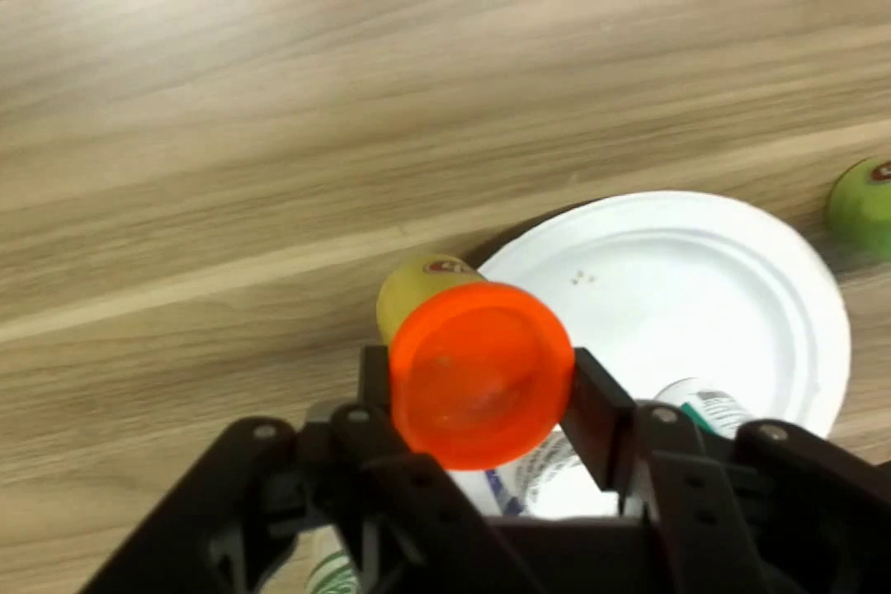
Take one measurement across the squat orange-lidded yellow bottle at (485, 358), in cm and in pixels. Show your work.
Actual size: about 4.7 cm
Edge pixels: (390, 374), (571, 345)
Apparent size = sqrt((571 - 390)^2 + (374 - 345)^2) = 183 px
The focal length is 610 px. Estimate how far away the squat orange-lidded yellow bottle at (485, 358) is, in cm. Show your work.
Distance from the camera = focal length * actual size / apparent size = 610 * 4.7 / 183 = 15.7 cm
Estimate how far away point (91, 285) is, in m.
0.26
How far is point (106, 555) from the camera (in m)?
0.32
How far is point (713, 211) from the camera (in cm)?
25.1
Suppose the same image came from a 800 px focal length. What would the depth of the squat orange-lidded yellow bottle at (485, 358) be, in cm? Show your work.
Distance from the camera = focal length * actual size / apparent size = 800 * 4.7 / 183 = 20.5 cm
